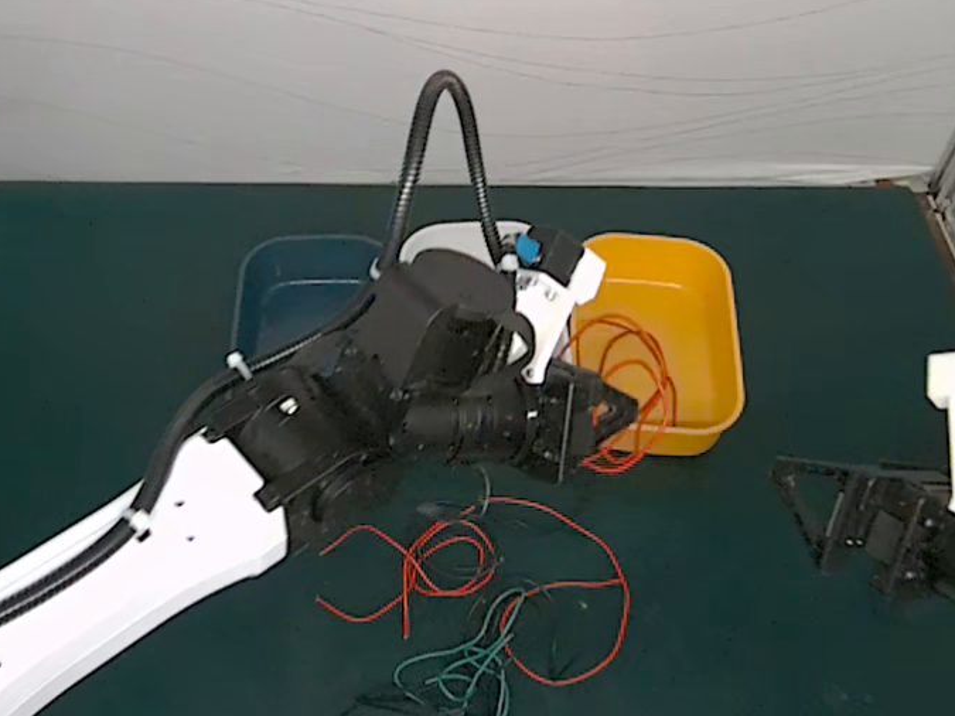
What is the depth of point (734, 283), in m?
1.065
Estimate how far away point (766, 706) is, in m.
0.853
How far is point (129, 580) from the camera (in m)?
0.453
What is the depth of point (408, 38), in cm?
111.0
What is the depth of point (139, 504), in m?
0.470
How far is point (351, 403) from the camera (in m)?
0.547
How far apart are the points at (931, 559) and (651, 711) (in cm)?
35.8
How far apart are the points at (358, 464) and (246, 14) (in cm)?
69.2
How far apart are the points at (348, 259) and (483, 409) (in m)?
0.535
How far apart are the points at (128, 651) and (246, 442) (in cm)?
11.0
